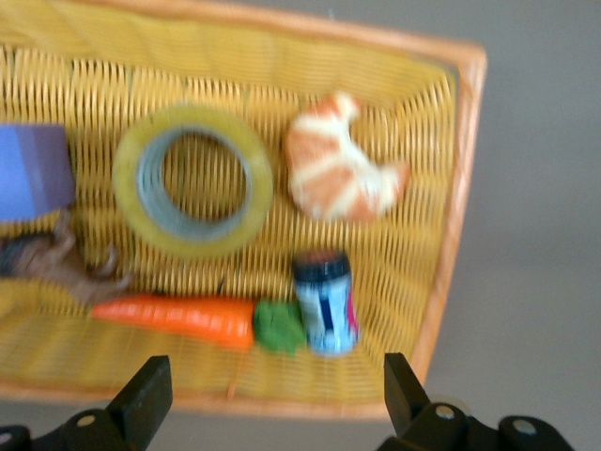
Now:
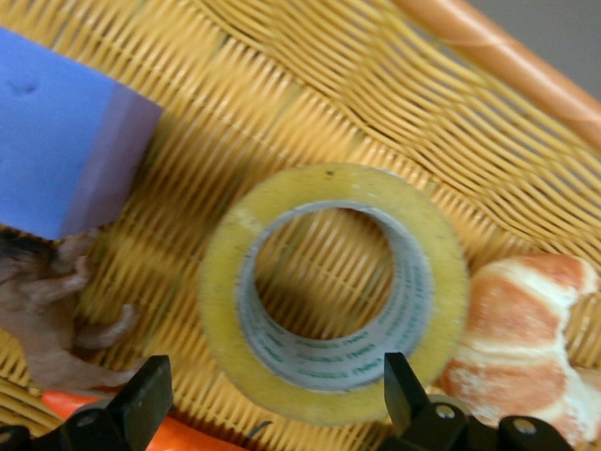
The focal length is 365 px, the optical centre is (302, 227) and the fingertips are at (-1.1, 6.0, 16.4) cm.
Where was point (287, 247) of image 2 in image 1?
[180, 172]
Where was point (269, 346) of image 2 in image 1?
[184, 228]
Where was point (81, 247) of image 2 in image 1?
[64, 224]
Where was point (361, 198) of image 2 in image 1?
[174, 125]
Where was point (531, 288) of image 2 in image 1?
[306, 128]
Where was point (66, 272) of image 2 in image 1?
[61, 239]
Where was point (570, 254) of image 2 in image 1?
[340, 91]
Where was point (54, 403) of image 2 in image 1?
[99, 312]
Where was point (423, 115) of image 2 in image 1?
[197, 54]
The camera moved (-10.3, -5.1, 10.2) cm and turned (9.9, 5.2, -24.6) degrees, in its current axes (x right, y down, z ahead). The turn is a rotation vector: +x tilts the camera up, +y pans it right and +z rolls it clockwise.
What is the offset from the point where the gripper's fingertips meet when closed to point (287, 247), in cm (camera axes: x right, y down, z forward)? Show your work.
Match in image 1: (180, 172)
Lens distortion: small
Corrected for the turn = (180, 172) rotated by (-9.9, -5.2, 24.6) degrees = (168, 180)
Disparity in x = 168 - 287 = -119 px
Pixels from centre = 168 - 302 = -134 px
Depth = (focal length * move right - pixels from centre * move ahead) / disparity = (365 * (-10.3) - (-134) * 10.2) / (-119) = (-3759.5 - (-1366.8)) / (-119) = -2392.7 / (-119) = 20.1 cm
Right of the camera = (x - centre x) * depth / focal length = (287 - 302) * 20.1 / 365 = -0.8 cm
Down from the camera = (y - centre y) * depth / focal length = (247 - 227) * 20.1 / 365 = 1.1 cm
Offset = (right, down, depth) - fingertips = (-0.8, 1.1, 20.1) - (-1.1, 6.0, 16.4) = (0.3, -4.9, 3.7) cm
Is that point where the fingertips would close? no
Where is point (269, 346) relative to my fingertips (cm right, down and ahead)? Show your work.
Match in image 1: (184, 228)
Lens distortion: small
Corrected for the turn = (184, 228) rotated by (-9.9, -5.2, 24.6) degrees = (144, 232)
Disparity in x = 144 - 269 = -125 px
Pixels from centre = 144 - 302 = -158 px
Depth = (focal length * move right - pixels from centre * move ahead) / disparity = (365 * (-10.3) - (-158) * 10.2) / (-125) = (-3759.5 - (-1611.6)) / (-125) = -2147.9 / (-125) = 17.2 cm
Right of the camera = (x - centre x) * depth / focal length = (269 - 302) * 17.2 / 365 = -1.6 cm
Down from the camera = (y - centre y) * depth / focal length = (346 - 227) * 17.2 / 365 = 5.6 cm
Offset = (right, down, depth) - fingertips = (-1.6, 5.6, 17.2) - (-1.1, 6.0, 16.4) = (-0.5, -0.4, 0.8) cm
Is that point where the fingertips would close? maybe
